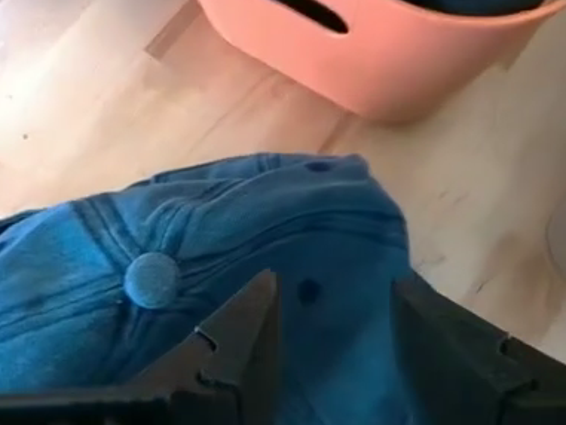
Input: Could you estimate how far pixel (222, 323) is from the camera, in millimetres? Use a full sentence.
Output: The depth of pixel (222, 323) is 79 millimetres.
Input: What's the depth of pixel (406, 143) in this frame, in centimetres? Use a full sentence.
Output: Measured from the camera, pixel (406, 143) is 27.2 centimetres away.
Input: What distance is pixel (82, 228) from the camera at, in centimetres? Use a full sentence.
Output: The camera is separated from pixel (82, 228) by 17.5 centimetres.
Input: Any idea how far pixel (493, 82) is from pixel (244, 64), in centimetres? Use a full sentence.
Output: Pixel (493, 82) and pixel (244, 64) sit about 14.9 centimetres from each other.
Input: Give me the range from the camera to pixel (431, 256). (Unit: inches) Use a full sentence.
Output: Pixel (431, 256) is at a depth of 10.2 inches.
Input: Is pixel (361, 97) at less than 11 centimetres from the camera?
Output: No.
